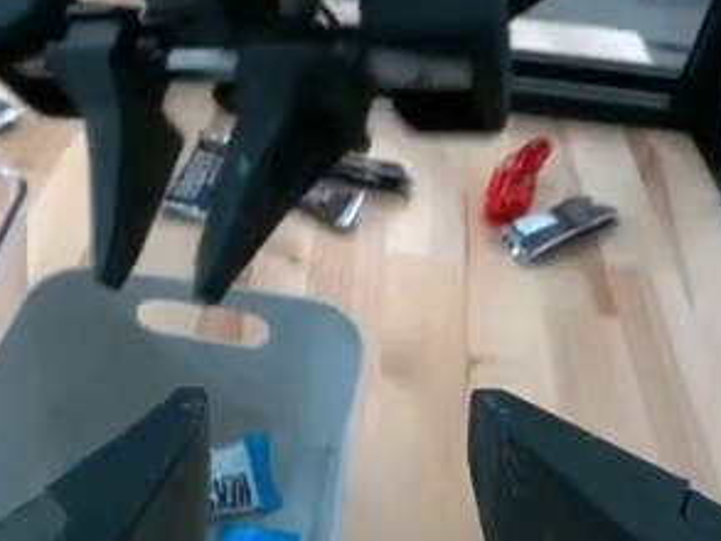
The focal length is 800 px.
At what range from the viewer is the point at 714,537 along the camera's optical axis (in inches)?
2.72

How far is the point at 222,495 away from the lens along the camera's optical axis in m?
0.323

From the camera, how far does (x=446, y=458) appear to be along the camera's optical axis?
0.377 metres

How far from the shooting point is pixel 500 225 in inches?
20.64

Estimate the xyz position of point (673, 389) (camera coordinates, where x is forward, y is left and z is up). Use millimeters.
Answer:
(432, -160, -62)

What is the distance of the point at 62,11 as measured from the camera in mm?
263

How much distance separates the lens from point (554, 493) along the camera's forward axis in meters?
0.083

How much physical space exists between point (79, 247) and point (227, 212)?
25.5 centimetres

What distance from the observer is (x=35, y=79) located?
11.18 inches

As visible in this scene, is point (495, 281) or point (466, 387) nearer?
point (466, 387)

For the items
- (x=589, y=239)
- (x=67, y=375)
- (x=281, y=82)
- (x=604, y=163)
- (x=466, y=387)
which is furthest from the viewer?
(x=604, y=163)

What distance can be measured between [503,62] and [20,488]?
0.251 m

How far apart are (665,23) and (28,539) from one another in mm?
3410

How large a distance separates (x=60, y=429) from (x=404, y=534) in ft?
0.527

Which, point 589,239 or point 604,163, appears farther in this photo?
point 604,163

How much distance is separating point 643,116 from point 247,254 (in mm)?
483

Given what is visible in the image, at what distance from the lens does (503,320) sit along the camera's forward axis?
0.455 meters

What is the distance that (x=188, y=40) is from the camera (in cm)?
25.9

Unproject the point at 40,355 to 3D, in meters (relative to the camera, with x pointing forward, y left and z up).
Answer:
(0.323, 0.135, -0.036)

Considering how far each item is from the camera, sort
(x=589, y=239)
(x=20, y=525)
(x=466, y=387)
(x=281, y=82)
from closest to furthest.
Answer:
(x=20, y=525)
(x=281, y=82)
(x=466, y=387)
(x=589, y=239)

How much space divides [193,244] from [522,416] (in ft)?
1.290

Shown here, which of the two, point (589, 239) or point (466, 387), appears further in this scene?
point (589, 239)

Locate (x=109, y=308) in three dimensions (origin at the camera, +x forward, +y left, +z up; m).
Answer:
(0.335, 0.109, -0.016)
